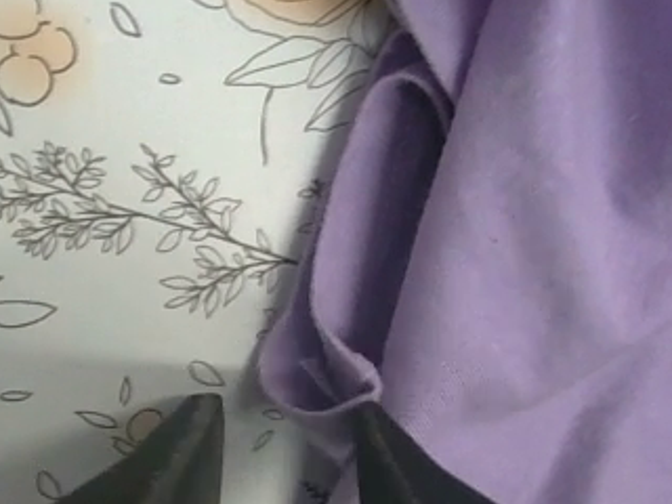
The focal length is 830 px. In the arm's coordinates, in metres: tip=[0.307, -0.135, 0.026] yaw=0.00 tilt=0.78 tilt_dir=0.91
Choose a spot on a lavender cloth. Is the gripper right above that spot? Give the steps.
Lavender cloth: at (654, 206)
Going straight down, the gripper lands at: (276, 413)
Offset right in the image ≈ 0.068 m
Offset up in the image ≈ 0.036 m
Image right, in the arm's axes = (cos(yaw), sin(yaw)) = (cos(0.00), sin(0.00)) = (1.000, 0.000)
Image up, in the arm's axes = (-sin(yaw), cos(yaw)) = (0.000, 1.000)
Move = offset right × image right + offset up × image up = 0.068 × (1.000, 0.000) + 0.036 × (0.000, 1.000) = (0.068, 0.036) m
Target = tip + move = (0.307, -0.135) + (0.068, 0.036) = (0.375, -0.099) m
Distance to move = √(0.068² + 0.036²) = 0.077 m
Lined up (within 0.02 m)? 0.077 ≥ 0.02, so no
